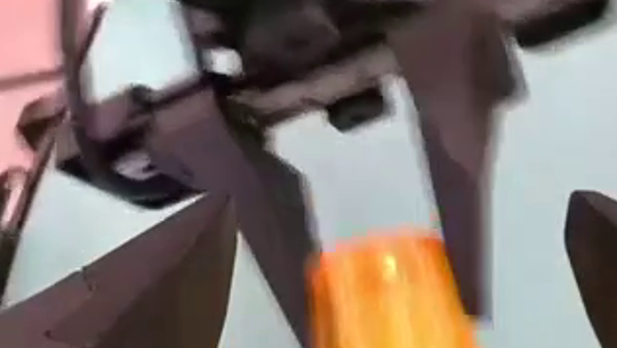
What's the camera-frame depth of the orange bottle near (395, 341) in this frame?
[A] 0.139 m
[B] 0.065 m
[A]
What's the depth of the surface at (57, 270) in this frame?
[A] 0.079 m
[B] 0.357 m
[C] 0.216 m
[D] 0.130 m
[B]
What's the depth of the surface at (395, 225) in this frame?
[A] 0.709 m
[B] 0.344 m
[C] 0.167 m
[B]
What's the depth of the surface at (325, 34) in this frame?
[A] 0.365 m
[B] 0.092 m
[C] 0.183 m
[C]
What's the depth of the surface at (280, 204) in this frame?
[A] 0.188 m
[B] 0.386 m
[A]
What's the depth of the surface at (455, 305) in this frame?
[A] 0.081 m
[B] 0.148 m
[B]
